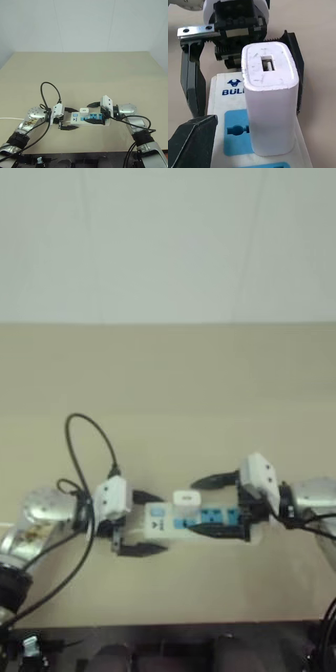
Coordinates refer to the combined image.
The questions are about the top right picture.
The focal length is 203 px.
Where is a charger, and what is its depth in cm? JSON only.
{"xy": [269, 99], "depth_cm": 9.0}
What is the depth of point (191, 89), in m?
0.158
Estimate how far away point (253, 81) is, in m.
0.092
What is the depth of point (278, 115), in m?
0.096
